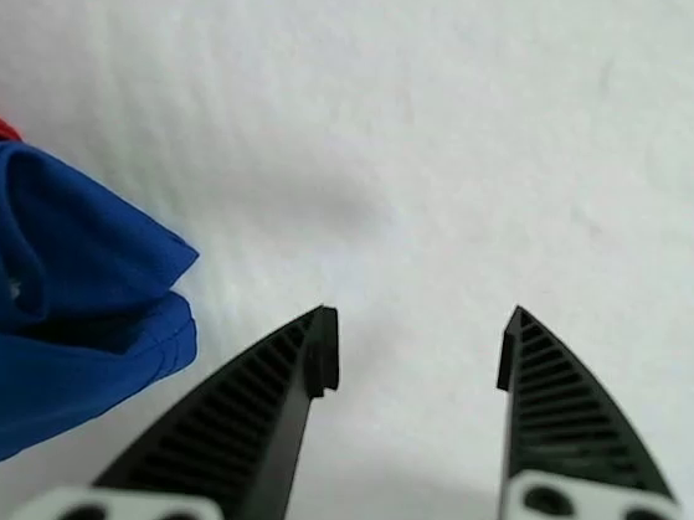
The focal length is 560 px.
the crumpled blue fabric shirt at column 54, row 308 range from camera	0.149 m
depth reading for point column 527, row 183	0.154 m
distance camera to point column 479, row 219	0.159 m
